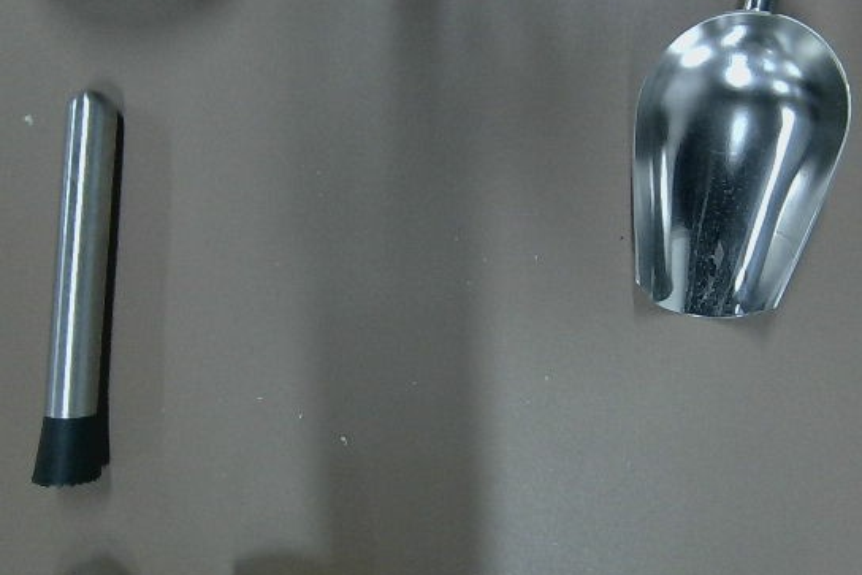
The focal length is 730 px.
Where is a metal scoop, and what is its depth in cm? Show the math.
Position in the image: (740, 127)
Opposite edges: (656, 65), (847, 129)
Span in the image = sqrt((847 - 656)**2 + (129 - 65)**2) = 201 px
Physical span ~ 9.1 cm
Depth = focal length * physical span / span in the image = 730 * 9.1 / 201 = 33.0 cm
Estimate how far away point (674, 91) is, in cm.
34.4
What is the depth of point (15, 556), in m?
0.405
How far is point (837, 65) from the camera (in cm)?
32.4
